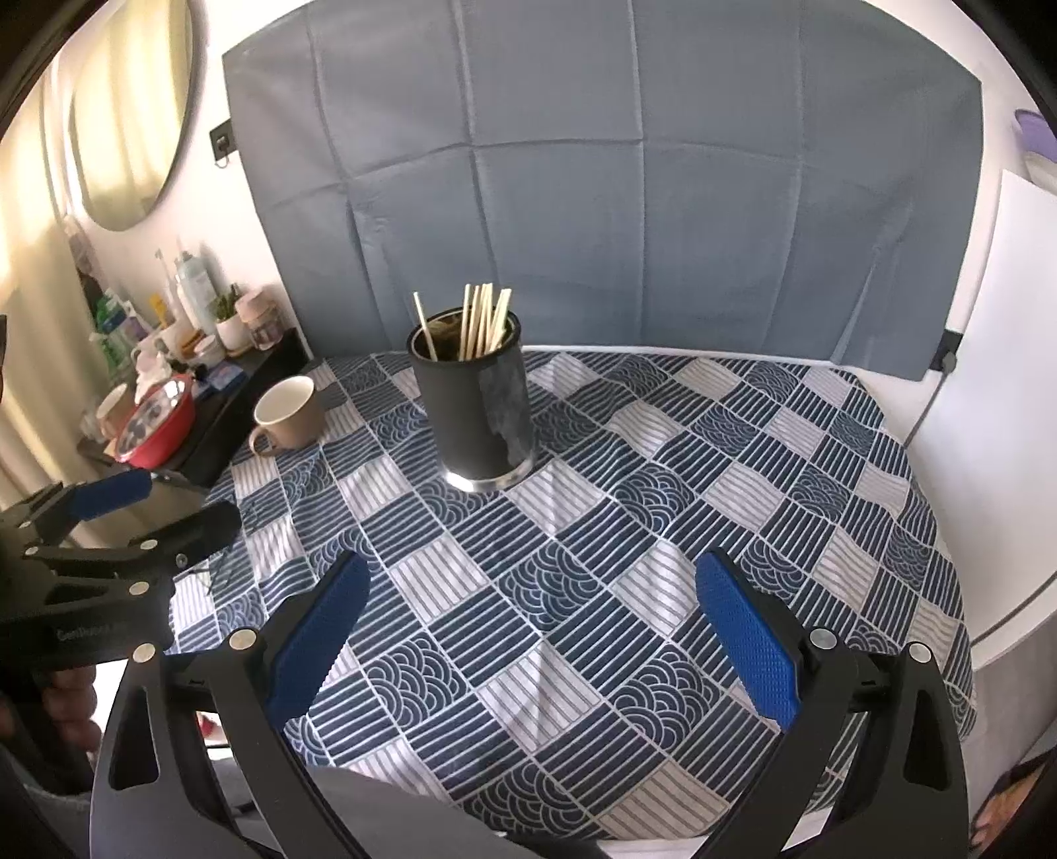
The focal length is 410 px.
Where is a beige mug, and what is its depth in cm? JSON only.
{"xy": [277, 421], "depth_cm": 46.0}
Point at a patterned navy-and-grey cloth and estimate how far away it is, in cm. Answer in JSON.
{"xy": [534, 669], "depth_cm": 30.2}
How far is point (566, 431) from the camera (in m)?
0.50
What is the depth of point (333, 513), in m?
0.44
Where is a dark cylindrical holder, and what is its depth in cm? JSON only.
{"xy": [475, 401], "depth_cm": 36.5}
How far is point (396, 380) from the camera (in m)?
0.61
